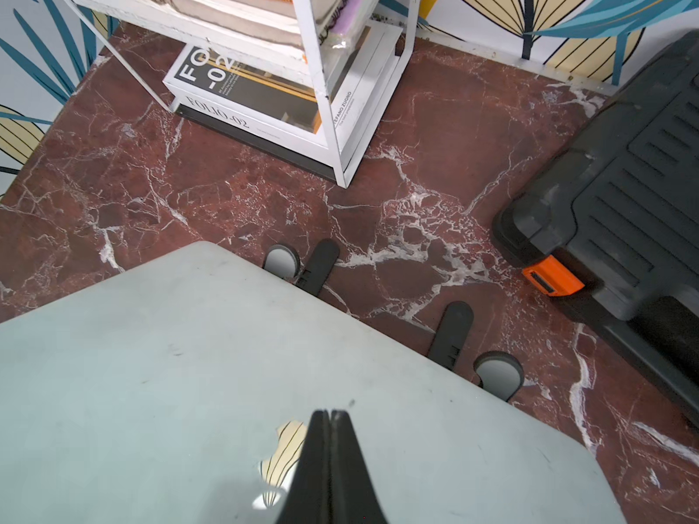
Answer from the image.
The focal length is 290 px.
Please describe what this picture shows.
A dark gripper points over a pale flat panel, with a reddish-brown marbled surface beyond it, a black case with an orange latch on the right, a white rack with books and other items at the top, and leaf-patterned wallpaper behind.
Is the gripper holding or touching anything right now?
The gripper doesn't appear to be holding anything.
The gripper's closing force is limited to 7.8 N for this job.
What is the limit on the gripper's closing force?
The closing force is limited to 7.8 N.
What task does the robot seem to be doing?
No clear task is under way; the gripper just seems to be positioned above a pale, flat surface.
Need depth of the spot at (454, 333) from the camera. Measure in m.
approximately 0.335 m
